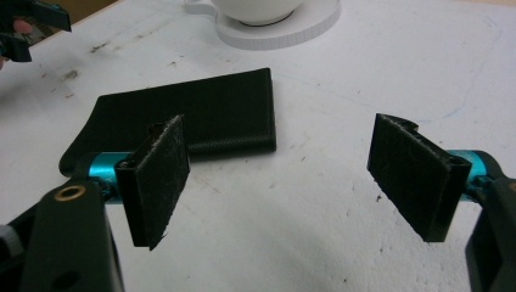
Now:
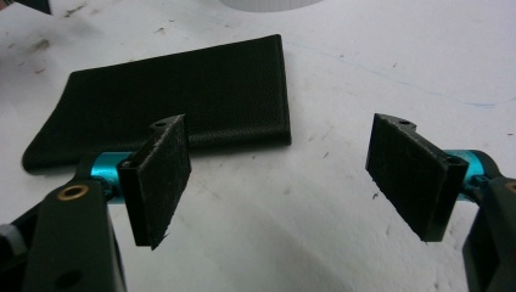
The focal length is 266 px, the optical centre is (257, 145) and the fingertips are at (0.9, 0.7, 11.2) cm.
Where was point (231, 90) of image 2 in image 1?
[230, 109]
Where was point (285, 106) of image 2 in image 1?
[271, 121]
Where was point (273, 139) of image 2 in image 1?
[262, 146]
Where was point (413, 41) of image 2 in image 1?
[374, 74]
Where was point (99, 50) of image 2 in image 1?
[120, 79]
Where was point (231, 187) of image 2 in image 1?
[229, 184]
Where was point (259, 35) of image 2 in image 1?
[253, 68]
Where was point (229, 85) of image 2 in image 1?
[228, 106]
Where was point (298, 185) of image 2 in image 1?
[282, 182]
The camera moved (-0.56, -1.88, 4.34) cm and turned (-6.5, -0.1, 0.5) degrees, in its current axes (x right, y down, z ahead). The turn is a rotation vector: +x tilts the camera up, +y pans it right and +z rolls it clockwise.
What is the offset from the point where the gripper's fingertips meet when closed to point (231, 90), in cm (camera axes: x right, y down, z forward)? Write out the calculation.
Match in image 1: (230, 109)
Lens distortion: small
Without the rotation = (230, 109) rotated by (6.5, 0.1, -0.5) degrees = (229, 78)
Disparity in y = 78 − 90 = -12 px
Pixels from centre = 78 − 145 = -67 px
Depth = (focal length × move down − pixels from centre × move ahead) / disparity = (266 × (-1.88) − (-67) × 4.34) / (-12) = (-500.08 − (-290.78)) / (-12) = -209.3 / (-12) = 17.4 cm
Right of the camera = (x − centre x) × depth / focal length = (231 − 257) × 17.4 / 266 = -1.7 cm
Down from the camera = (y − centre y) × depth / focal length = (90 − 145) × 17.4 / 266 = -3.6 cm
From the fingertips = (right, down, depth) − fingertips = (-1.7, -3.6, 17.4) − (0.9, 0.7, 11.2) = (-2.6, -4.3, 6.2) cm
Would closing now pinch that exact spot? no
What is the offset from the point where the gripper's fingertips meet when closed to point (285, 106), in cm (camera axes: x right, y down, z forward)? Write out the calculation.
Match in image 1: (271, 121)
Lens distortion: small
Without the rotation = (271, 121) rotated by (6.5, 0.1, -0.5) degrees = (271, 90)
Disparity in y = 90 − 106 = -16 px
Pixels from centre = 90 − 145 = -55 px
Depth = (focal length × move down − pixels from centre × move ahead) / disparity = (266 × (-1.88) − (-55) × 4.34) / (-16) = (-500.08 − (-238.7)) / (-16) = -261.38 / (-16) = 16.3 cm
Right of the camera = (x − centre x) × depth / focal length = (285 − 257) × 16.3 / 266 = 1.7 cm
Down from the camera = (y − centre y) × depth / focal length = (106 − 145) × 16.3 / 266 = -2.4 cm
From the fingertips = (right, down, depth) − fingertips = (1.7, -2.4, 16.3) − (0.9, 0.7, 11.2) = (0.8, -3.1, 5.1) cm
Would closing now pinch that exact spot? no
